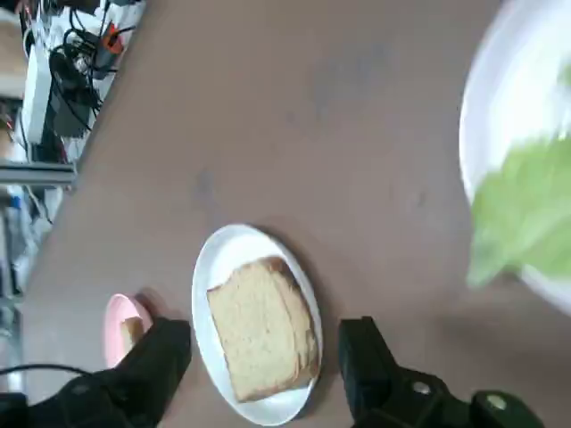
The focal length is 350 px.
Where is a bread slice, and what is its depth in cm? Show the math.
Position in the image: (260, 314)
Opposite edges: (246, 265), (282, 389)
Apparent span = √((282 - 246)² + (389 - 265)²) = 129 px
Physical span ≈ 10.2 cm
Distance = focal length · physical span / apparent span = 350 · 10.2 / 129 = 27.7 cm
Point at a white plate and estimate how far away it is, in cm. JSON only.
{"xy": [235, 245], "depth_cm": 34.8}
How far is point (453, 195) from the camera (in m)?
0.202
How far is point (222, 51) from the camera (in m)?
0.365
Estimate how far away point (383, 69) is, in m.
0.232
